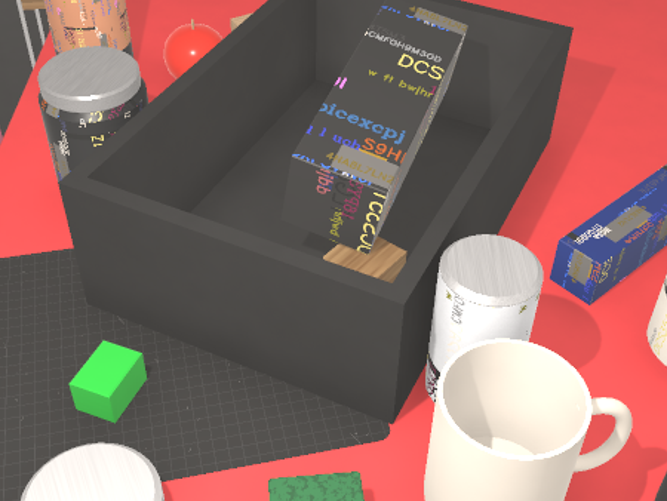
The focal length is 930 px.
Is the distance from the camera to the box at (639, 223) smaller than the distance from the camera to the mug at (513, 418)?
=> No.
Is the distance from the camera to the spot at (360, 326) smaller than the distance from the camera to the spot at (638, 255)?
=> Yes.
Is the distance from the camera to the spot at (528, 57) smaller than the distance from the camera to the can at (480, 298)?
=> No.
